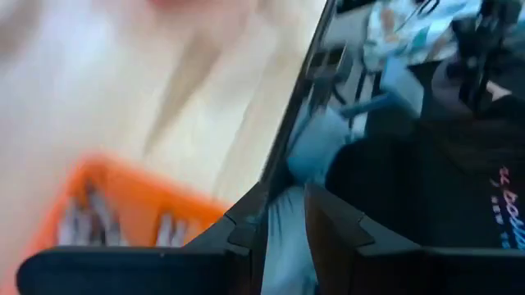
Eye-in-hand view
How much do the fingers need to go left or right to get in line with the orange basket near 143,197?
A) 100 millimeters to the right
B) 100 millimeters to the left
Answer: B
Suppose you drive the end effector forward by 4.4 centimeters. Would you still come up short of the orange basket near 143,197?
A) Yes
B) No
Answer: A
